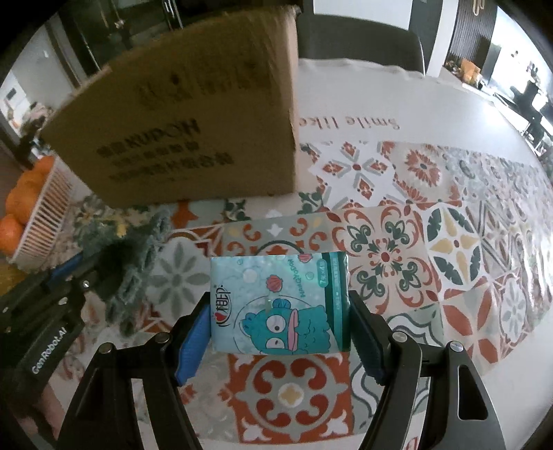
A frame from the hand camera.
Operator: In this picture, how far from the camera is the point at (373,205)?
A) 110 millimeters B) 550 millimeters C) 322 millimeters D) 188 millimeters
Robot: D
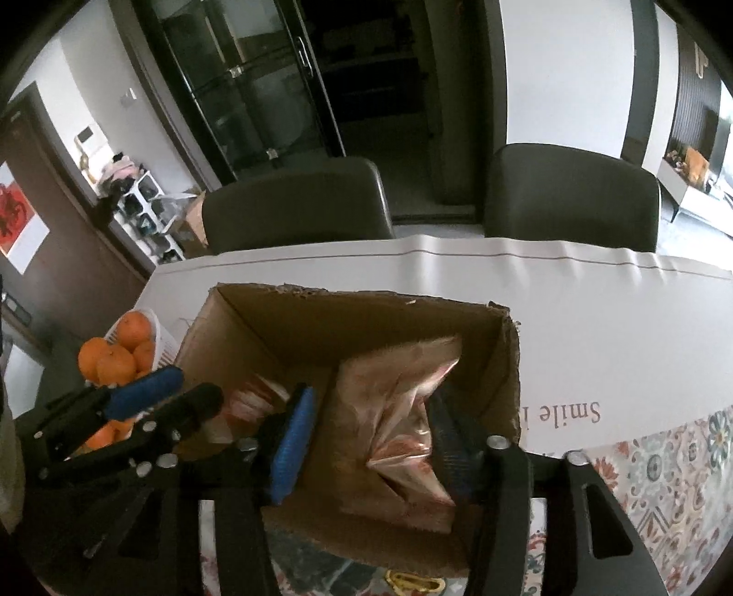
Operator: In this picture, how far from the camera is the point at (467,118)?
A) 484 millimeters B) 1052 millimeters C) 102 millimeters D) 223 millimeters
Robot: B
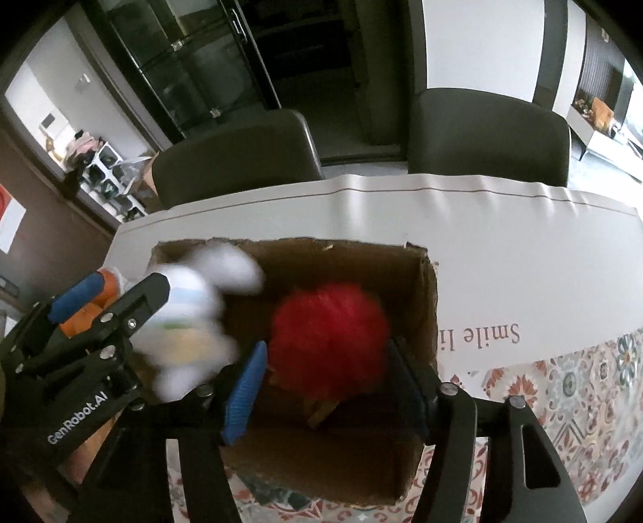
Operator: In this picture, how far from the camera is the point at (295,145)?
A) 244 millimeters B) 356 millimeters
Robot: B
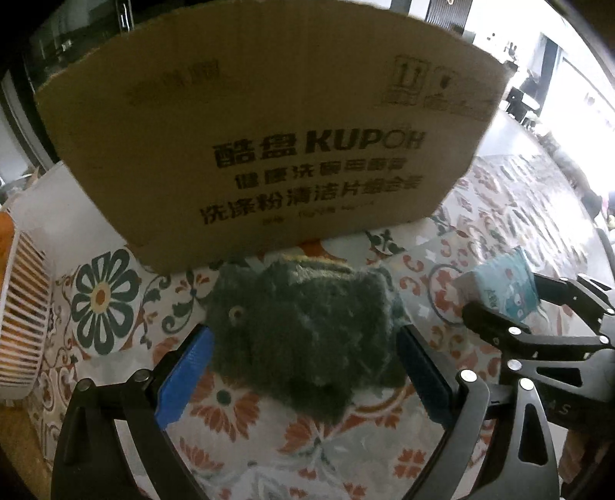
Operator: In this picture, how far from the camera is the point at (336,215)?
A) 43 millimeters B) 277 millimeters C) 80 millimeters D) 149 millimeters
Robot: D
